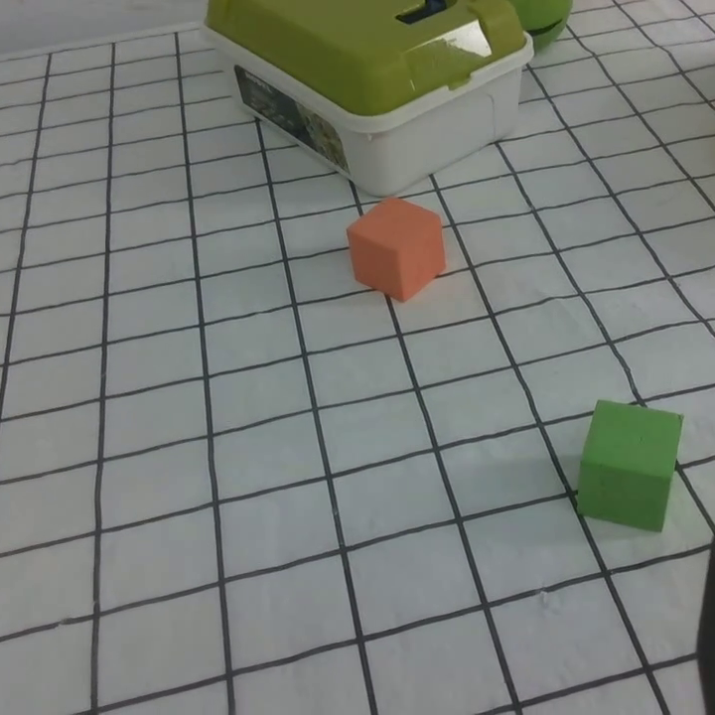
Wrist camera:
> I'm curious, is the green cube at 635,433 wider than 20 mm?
yep
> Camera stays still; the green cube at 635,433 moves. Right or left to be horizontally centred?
left
